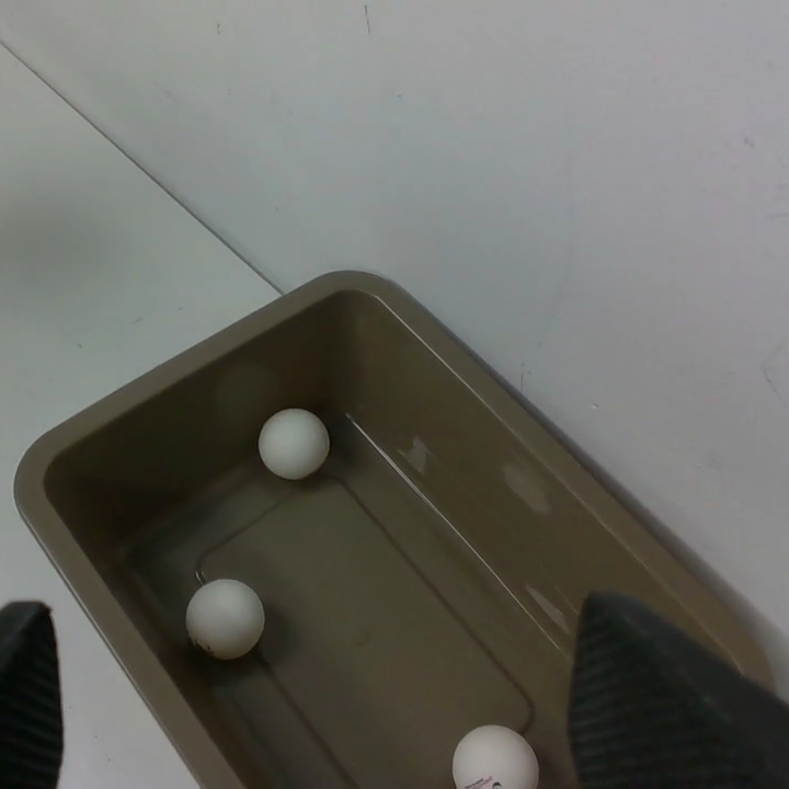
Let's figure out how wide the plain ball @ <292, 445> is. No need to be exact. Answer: About 4 cm across.
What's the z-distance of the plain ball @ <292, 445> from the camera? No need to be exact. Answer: It's 55 cm away.
